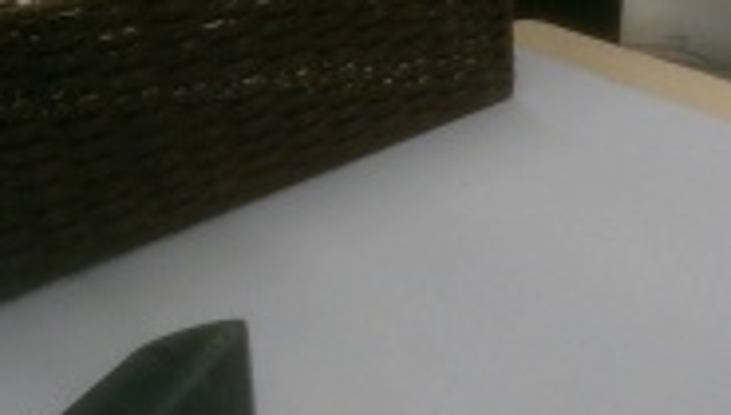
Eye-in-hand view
depth to the point at column 227, row 231 (cm) ... 45.3
the point at column 393, row 84 depth estimate (cm) ... 50.2
the point at column 203, row 191 depth (from camera) (cm) ... 45.8
the point at column 195, row 227 depth (from camera) (cm) ... 46.2
sensor-to-point at column 408, row 270 distance (cm) ... 40.2
camera depth of the point at column 729, row 322 (cm) ... 33.7
